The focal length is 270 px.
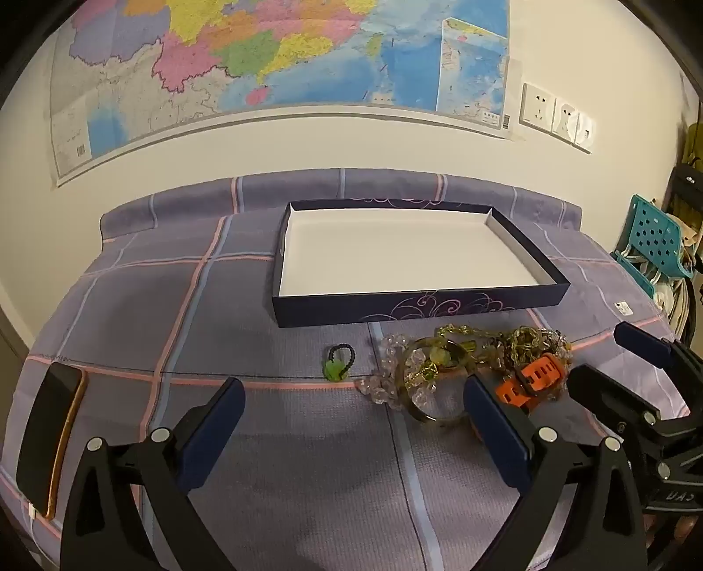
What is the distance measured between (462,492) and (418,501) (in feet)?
0.088

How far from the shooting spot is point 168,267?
0.259 meters

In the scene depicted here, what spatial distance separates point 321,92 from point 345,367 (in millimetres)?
384

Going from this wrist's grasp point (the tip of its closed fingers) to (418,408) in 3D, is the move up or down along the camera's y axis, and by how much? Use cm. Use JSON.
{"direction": "down", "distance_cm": 3.3}

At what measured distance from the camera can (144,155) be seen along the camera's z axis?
1.025ft

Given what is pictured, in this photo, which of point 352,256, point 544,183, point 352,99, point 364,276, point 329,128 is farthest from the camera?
point 544,183

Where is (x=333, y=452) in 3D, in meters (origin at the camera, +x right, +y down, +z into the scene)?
(-0.011, 0.087, 0.140)

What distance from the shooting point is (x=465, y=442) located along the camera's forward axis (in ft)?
0.469

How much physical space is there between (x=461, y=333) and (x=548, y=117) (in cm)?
50.8

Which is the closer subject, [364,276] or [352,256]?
[364,276]

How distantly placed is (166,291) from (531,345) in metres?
0.345

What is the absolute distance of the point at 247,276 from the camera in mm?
252

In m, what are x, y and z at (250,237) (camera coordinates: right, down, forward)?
(-0.124, -0.081, 0.306)

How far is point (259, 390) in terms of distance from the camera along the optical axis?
16.7 cm

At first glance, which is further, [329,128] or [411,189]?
[411,189]

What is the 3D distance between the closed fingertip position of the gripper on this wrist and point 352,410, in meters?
0.045

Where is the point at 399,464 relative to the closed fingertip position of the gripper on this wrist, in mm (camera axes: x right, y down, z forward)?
(27, 59, 4)

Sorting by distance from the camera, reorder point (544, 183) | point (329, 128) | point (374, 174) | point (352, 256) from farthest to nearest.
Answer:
point (544, 183)
point (374, 174)
point (329, 128)
point (352, 256)

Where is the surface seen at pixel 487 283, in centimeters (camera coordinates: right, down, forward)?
(14.3, -2.1, 26.1)

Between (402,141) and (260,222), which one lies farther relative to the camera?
(402,141)

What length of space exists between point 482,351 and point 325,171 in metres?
0.350

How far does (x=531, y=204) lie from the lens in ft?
1.447

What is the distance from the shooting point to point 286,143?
1.184 feet

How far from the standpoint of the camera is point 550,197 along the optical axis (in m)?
0.445

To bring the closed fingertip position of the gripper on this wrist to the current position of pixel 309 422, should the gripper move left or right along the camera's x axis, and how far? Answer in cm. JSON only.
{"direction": "left", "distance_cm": 2.6}

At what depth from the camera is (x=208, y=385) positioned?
0.539ft

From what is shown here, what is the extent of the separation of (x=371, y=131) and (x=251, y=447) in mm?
434
